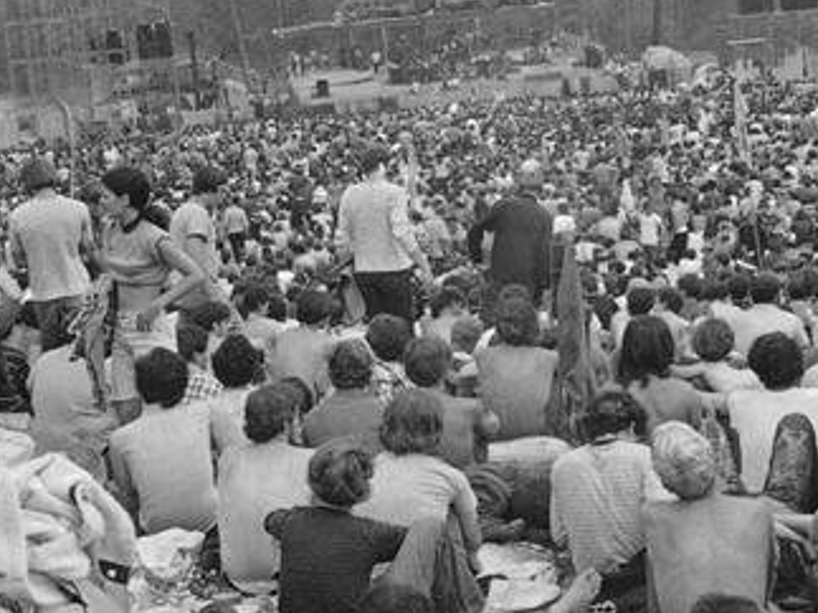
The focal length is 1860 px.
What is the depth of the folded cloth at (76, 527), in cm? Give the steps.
Edge pixels: (54, 452), (80, 601)
Actual size ≈ 33.9 cm
Apparent size = √((80 - 54)² + (601 - 452)²) = 151 px
Depth = focal length × actual size / apparent size = 1860 × 33.9 / 151 = 417.6 cm
